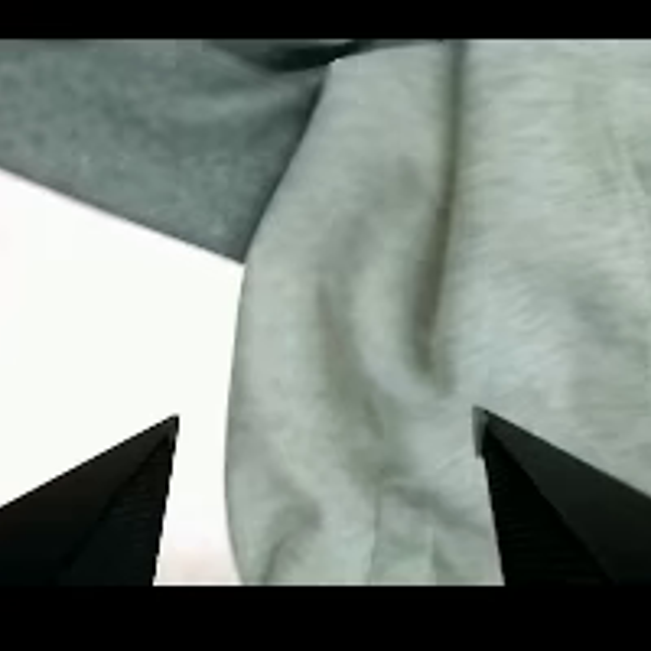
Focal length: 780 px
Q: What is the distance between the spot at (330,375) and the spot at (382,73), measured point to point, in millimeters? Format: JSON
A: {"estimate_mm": 152}
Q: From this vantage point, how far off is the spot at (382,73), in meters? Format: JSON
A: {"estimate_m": 0.387}
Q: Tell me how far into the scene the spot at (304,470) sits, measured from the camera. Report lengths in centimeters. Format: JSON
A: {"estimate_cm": 37.7}
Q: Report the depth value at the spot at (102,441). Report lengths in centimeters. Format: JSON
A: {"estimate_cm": 36.0}
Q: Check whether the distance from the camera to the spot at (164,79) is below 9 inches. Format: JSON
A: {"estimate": false}
